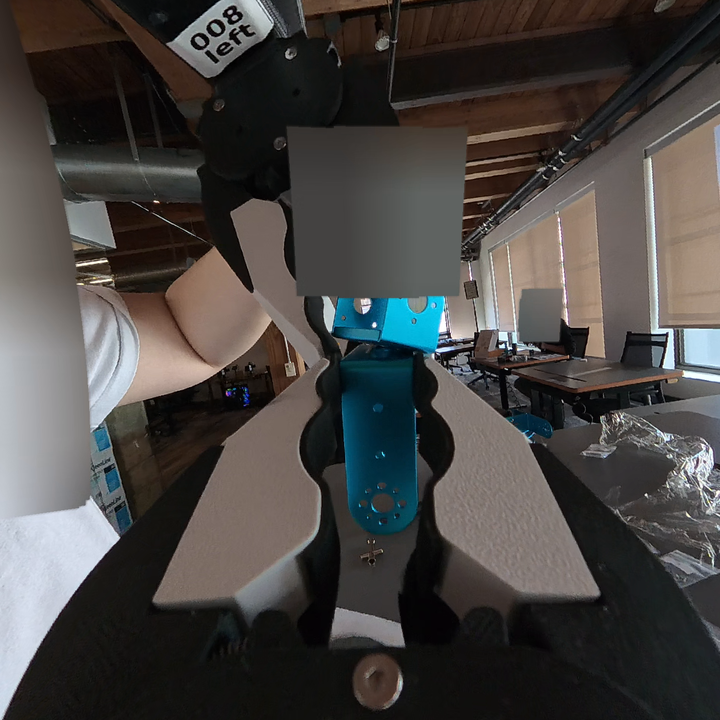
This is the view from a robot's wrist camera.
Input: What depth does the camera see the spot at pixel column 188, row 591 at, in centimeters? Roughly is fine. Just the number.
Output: 6
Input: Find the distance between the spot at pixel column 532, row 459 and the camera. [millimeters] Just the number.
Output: 85
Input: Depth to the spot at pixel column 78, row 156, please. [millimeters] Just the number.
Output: 2921
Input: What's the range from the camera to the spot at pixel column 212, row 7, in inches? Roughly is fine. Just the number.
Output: 7
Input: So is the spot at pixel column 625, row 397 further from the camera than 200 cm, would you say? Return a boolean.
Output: true
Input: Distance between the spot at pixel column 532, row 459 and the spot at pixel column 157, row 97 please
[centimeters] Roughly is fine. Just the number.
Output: 405
